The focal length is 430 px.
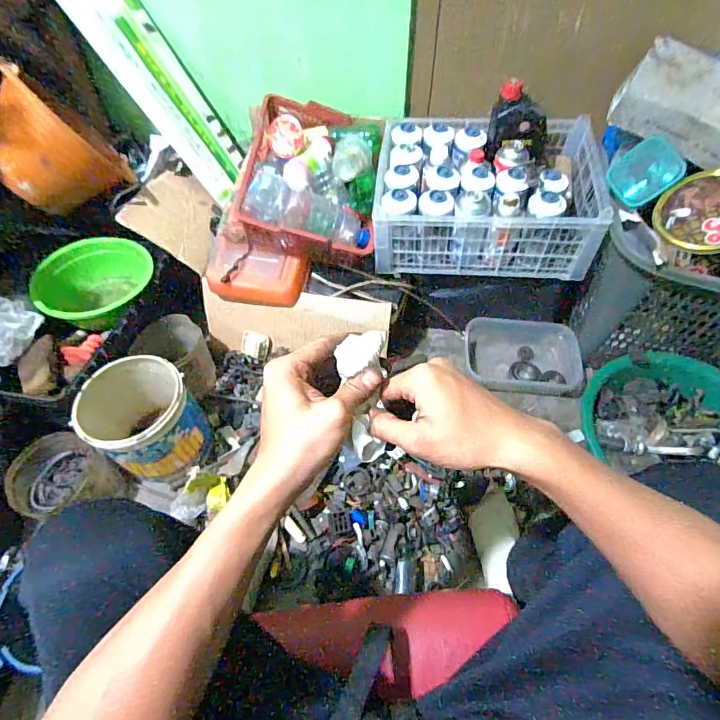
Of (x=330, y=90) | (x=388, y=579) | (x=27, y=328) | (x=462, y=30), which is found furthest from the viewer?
(x=330, y=90)

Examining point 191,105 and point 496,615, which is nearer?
point 496,615

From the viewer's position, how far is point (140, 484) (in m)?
0.831

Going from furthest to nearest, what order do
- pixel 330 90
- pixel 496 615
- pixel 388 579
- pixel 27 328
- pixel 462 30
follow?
1. pixel 330 90
2. pixel 462 30
3. pixel 27 328
4. pixel 388 579
5. pixel 496 615

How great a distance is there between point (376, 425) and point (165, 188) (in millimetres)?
886

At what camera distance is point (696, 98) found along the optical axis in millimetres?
706

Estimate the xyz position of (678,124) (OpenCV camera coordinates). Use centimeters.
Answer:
(50.8, -37.1, 70.3)

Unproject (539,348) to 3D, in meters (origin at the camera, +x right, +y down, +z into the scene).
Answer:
(0.410, -0.021, 0.966)

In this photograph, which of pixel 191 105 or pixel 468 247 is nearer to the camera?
pixel 468 247

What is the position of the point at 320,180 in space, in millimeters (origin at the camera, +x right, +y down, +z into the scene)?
(-72, -333, 841)

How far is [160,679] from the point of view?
246 millimetres

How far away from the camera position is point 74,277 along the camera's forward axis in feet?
2.968

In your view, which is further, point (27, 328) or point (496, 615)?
point (27, 328)

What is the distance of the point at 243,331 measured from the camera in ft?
3.116

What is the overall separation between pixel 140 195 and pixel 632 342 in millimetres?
1044

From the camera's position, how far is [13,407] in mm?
756

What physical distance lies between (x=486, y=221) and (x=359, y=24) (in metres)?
0.470

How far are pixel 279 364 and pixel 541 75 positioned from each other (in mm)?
914

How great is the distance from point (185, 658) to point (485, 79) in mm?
1081

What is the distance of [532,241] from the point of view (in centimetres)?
80.6

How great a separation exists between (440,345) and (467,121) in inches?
18.55

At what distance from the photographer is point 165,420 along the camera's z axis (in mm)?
730

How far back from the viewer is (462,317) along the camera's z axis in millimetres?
977
